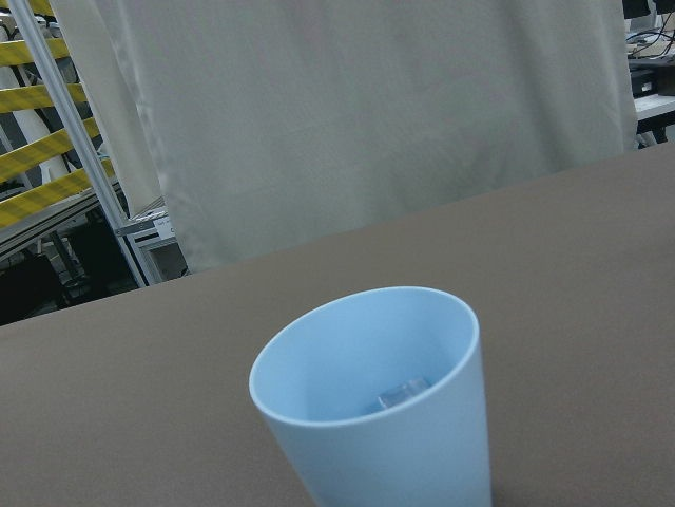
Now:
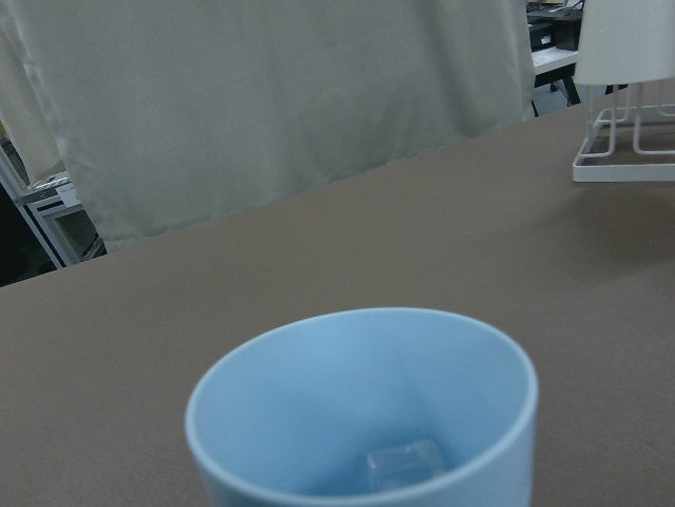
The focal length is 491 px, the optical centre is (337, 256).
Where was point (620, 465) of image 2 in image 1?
out of view
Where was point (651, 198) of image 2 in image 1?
out of view
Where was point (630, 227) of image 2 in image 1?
out of view
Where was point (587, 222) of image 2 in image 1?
out of view
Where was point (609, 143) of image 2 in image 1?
out of view
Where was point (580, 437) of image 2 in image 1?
out of view
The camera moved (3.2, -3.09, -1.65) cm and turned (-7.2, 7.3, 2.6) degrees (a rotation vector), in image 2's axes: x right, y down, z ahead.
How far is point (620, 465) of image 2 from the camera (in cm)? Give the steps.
Same point in image 1: out of view, so can't triangulate
Depth by eye ≈ 19.5 cm
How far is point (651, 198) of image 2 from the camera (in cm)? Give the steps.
Same point in image 1: out of view, so can't triangulate
Depth by eye ≈ 35.8 cm
